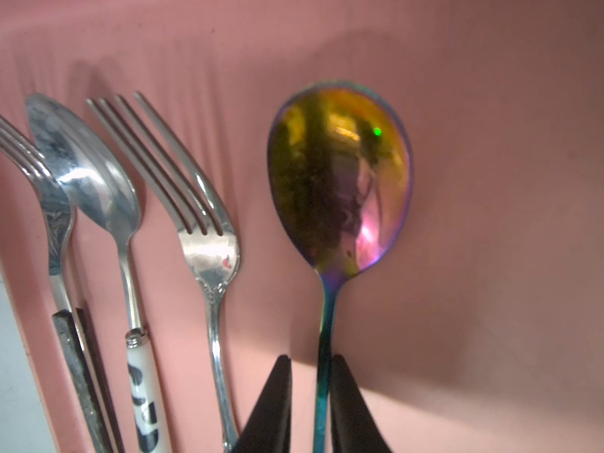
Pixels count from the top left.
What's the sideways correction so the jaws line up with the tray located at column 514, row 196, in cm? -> Right: 5.4 centimetres.
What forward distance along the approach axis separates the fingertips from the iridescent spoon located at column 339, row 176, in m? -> Approximately 0.006 metres.
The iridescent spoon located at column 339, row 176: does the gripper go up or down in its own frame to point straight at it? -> Up.
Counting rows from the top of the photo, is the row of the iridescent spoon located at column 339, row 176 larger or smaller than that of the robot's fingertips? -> Smaller.
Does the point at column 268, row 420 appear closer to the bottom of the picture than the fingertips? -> Yes.
